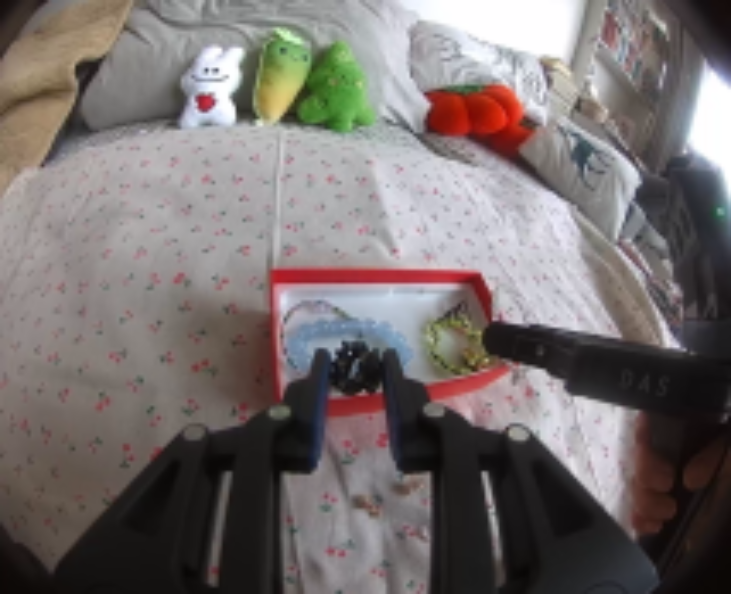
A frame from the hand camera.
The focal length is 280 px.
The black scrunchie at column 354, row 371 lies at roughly 0.12m from the camera.
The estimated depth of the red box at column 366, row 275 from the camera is 0.21m.
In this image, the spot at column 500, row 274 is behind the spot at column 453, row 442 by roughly 0.27m.
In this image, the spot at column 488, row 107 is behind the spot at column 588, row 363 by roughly 0.52m.
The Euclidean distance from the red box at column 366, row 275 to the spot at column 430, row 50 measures 0.86m.
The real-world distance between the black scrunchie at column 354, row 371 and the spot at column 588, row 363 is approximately 0.09m.
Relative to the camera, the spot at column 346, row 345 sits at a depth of 0.12m.
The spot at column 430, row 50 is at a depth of 0.62m.
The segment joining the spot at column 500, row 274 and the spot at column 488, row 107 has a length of 0.57m.
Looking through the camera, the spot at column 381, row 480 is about 0.16m away.
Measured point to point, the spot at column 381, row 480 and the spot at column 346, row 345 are 0.11m apart.
